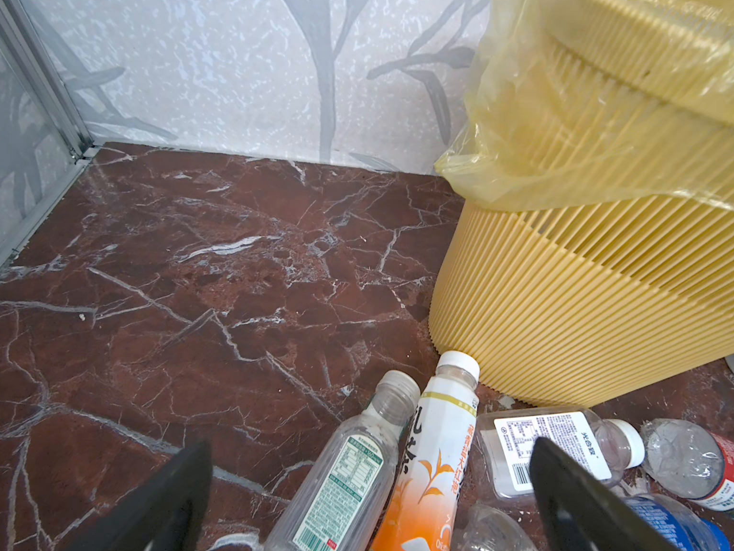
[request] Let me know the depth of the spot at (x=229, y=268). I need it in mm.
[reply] Roughly 392 millimetres from the viewpoint.
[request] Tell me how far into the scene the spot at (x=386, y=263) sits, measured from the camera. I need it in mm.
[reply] Depth: 432 millimetres.
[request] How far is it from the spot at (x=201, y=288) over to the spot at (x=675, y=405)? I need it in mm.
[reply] Around 564 millimetres, point to point.
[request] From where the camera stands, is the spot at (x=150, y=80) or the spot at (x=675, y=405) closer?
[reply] the spot at (x=675, y=405)
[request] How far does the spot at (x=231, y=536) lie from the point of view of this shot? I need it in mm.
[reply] Roughly 249 millimetres.
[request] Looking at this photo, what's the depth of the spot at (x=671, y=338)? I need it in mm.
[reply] The spot at (x=671, y=338) sits about 211 millimetres away.
